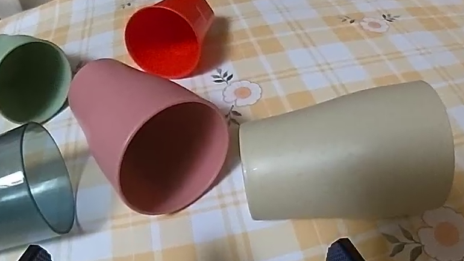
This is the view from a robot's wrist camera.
**Question:** With the photo rotated by one half turn, is the pink cup at <156, 138> to the left or right of the green cup at <26, 73>?
**Answer:** left

**Question:** Rotate the picture 270 degrees clockwise. Does the green cup at <26, 73> end up above or below the red cup at <167, 32>?
**Answer:** below

